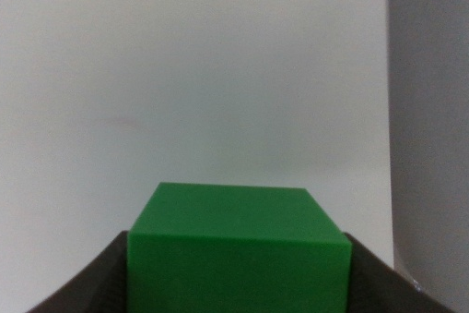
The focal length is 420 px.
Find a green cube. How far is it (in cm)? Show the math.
Location: (239, 248)
Opposite edges: (127, 250), (350, 250)
Apparent size = 350 − 127 = 223 px
Actual size ≈ 5.3 cm
Distance = focal length × actual size ÷ apparent size = 420 × 5.3 ÷ 223 = 10.0 cm
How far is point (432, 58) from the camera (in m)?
0.346
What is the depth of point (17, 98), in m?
0.192
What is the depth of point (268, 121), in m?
0.192
